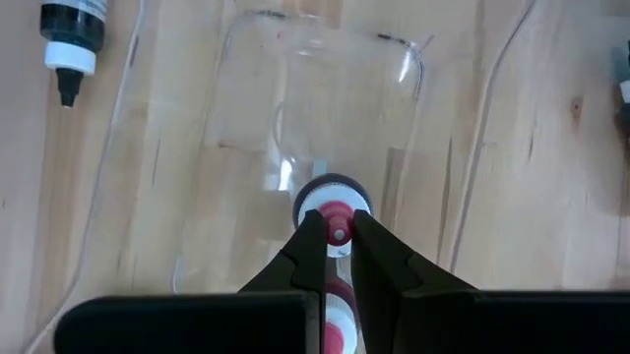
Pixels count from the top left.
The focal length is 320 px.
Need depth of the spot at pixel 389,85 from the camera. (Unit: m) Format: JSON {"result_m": 0.226}
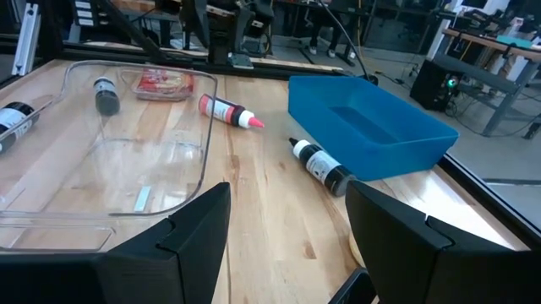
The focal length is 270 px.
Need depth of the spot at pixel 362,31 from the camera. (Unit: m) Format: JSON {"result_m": 4.398}
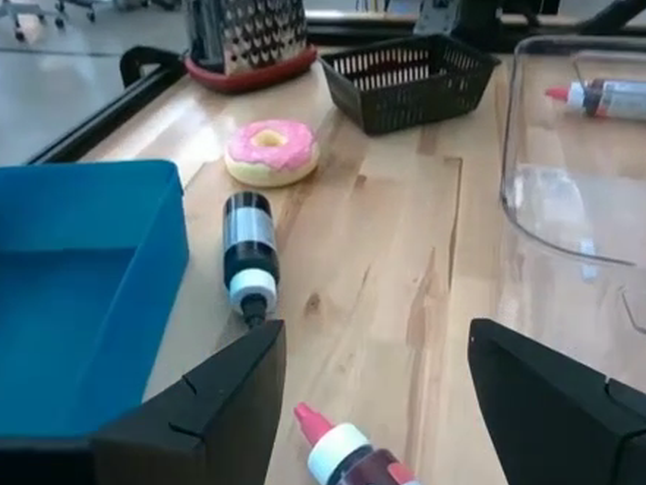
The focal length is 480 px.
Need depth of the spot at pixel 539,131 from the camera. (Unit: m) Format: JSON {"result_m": 0.456}
